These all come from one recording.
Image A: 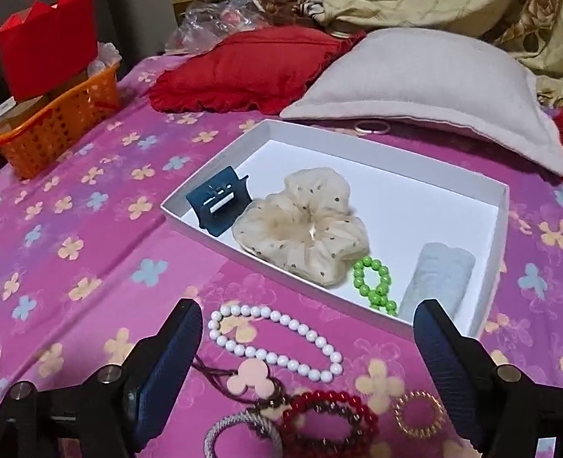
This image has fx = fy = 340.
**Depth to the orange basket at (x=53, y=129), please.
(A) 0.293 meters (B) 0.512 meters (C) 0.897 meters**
B

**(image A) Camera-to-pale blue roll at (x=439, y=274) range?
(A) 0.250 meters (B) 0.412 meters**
A

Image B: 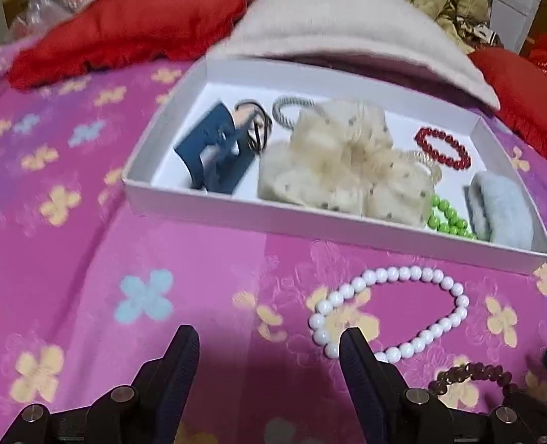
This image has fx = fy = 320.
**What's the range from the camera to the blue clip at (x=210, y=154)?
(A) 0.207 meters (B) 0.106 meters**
A

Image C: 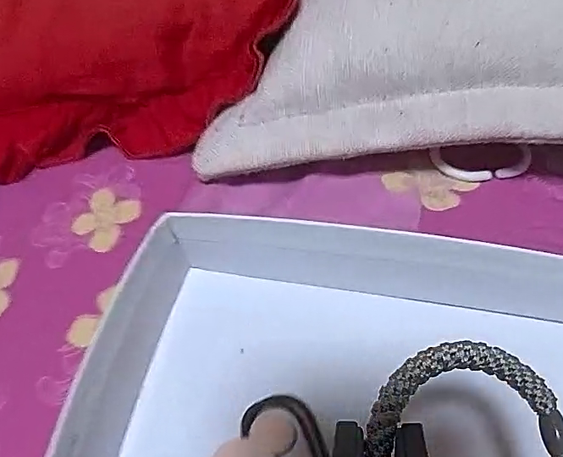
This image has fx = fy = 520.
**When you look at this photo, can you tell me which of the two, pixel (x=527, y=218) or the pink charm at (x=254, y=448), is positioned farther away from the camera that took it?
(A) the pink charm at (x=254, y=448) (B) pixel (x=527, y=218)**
B

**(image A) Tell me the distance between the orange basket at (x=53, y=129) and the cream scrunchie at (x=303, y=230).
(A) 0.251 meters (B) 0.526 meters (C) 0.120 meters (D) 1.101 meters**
B

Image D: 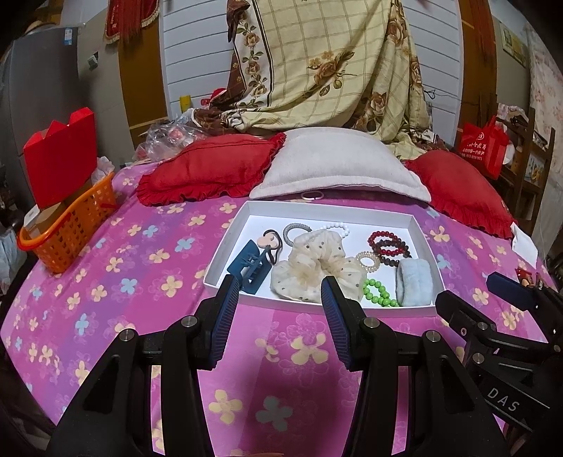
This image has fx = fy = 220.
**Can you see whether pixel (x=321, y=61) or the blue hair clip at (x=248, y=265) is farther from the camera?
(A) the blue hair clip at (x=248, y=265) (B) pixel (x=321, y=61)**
B

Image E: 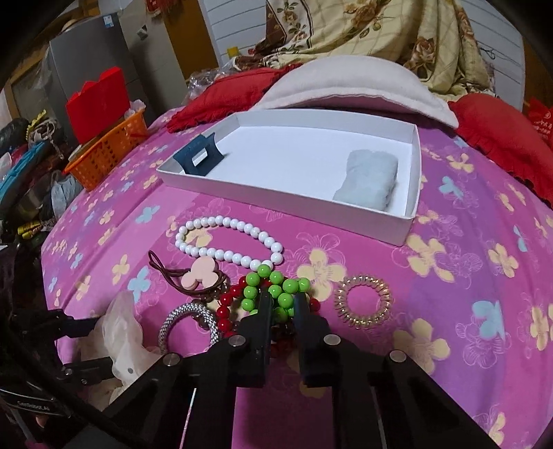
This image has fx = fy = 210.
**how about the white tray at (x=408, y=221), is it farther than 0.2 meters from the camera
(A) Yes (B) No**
B

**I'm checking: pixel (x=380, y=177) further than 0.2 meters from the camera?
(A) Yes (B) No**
B

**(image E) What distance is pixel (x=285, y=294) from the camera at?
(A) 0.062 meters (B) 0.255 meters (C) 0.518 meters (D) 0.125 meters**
D

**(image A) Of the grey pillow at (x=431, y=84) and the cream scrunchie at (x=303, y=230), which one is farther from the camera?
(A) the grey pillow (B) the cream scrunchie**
A

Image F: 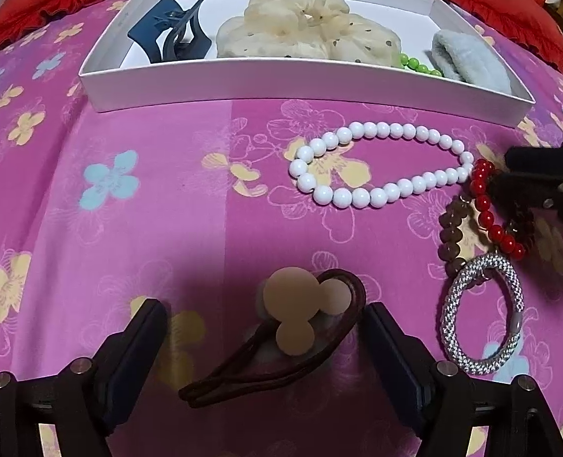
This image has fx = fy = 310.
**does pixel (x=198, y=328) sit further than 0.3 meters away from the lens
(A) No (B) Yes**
A

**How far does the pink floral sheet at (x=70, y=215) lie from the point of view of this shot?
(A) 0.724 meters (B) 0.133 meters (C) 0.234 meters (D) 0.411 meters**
B

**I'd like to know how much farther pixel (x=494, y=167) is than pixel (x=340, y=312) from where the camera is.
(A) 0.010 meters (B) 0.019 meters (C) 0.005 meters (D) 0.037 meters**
D

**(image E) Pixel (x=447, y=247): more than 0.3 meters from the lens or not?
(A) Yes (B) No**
B

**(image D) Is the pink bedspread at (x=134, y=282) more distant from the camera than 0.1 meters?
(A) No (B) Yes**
B

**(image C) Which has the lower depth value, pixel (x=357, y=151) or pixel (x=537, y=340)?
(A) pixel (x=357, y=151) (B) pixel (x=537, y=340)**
B

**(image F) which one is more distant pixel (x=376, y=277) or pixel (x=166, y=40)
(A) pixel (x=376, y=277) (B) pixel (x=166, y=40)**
B

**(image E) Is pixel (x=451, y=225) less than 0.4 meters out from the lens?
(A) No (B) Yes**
B

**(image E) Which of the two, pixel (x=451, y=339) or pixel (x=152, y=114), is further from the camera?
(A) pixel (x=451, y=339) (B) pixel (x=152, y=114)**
B

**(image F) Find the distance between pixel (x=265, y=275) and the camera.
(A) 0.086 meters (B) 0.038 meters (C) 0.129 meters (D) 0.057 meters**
C

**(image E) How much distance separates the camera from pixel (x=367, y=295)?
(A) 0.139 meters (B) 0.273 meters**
A

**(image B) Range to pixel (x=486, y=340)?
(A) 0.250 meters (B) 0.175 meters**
B

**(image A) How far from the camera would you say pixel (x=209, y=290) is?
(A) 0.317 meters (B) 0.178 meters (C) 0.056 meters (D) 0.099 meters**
A

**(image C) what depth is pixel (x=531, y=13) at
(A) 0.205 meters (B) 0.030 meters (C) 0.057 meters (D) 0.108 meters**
A

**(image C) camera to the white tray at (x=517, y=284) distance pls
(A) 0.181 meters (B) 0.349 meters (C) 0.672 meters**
A

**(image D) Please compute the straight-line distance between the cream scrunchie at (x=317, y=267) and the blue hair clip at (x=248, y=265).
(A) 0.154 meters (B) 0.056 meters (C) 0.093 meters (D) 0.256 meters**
C

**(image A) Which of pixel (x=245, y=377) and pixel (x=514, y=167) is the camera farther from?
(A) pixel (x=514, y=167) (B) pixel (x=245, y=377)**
A

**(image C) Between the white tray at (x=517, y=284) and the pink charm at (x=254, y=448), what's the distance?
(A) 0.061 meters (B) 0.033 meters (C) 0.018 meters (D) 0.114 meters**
D

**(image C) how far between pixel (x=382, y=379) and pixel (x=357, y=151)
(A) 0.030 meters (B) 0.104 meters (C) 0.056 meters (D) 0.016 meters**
B

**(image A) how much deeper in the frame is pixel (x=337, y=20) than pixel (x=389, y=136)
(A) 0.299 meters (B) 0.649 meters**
A

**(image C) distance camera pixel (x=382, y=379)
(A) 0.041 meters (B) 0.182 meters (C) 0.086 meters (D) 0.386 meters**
B

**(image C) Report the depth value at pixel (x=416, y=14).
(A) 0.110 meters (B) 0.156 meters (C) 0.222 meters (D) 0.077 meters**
C

